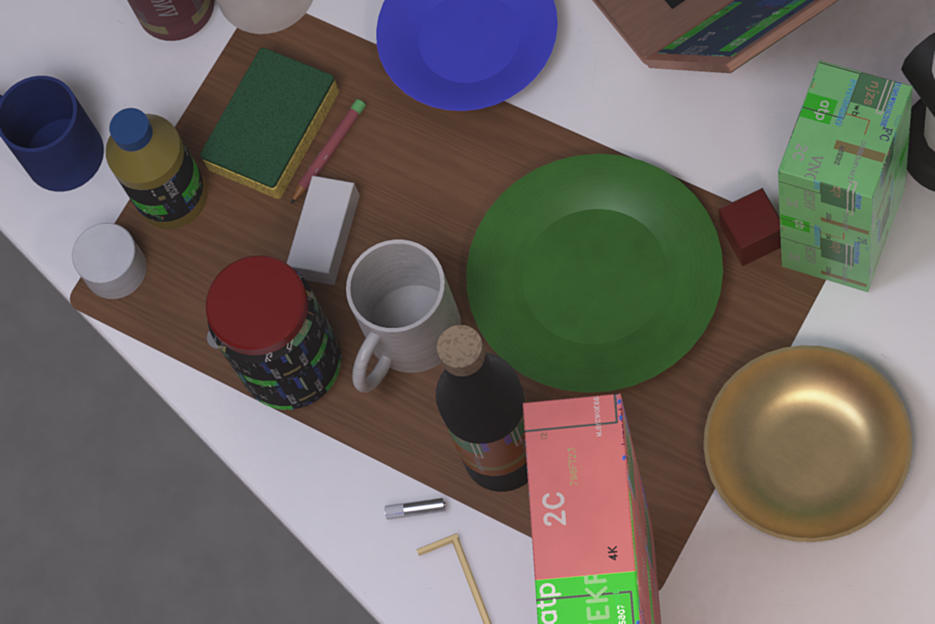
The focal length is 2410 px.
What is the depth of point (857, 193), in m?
1.64
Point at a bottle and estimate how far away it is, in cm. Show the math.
Pixel: (155, 169)
Endpoints: (122, 187), (185, 147)
Size in pixels = sqrt((185 - 122)**2 + (187 - 147)**2) = 75 px
Actual size ~ 5.7 cm
Distance from the camera = focal length * actual size / size in pixels = 2410 * 5.7 / 75 = 183.2 cm
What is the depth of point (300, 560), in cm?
272.2
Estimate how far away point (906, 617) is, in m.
1.71
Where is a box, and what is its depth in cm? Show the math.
Pixel: (323, 229)
Endpoints: (299, 222), (348, 236)
Size in pixels = sqrt((348 - 299)**2 + (236 - 222)**2) = 51 px
Actual size ~ 3.9 cm
Distance from the camera = focal length * actual size / size in pixels = 2410 * 3.9 / 51 = 184.3 cm
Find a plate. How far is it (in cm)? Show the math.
Pixel: (464, 48)
Endpoints: (379, 55), (549, 55)
Size in pixels = 549 - 379 = 170 px
Actual size ~ 13.6 cm
Distance from the camera = focal length * actual size / size in pixels = 2410 * 13.6 / 170 = 192.8 cm
